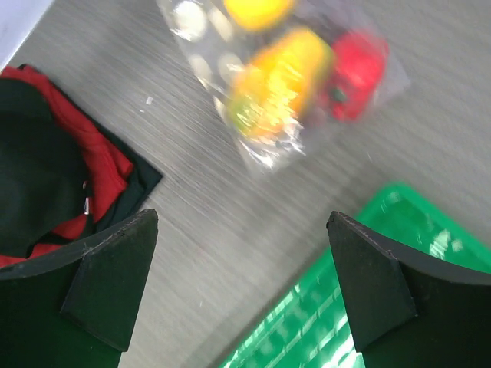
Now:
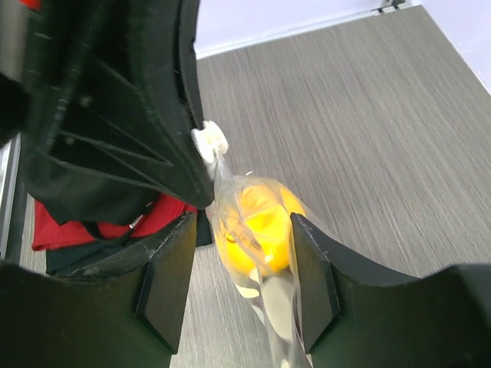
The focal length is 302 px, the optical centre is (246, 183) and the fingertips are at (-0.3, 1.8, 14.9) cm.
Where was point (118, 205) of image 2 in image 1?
[58, 204]
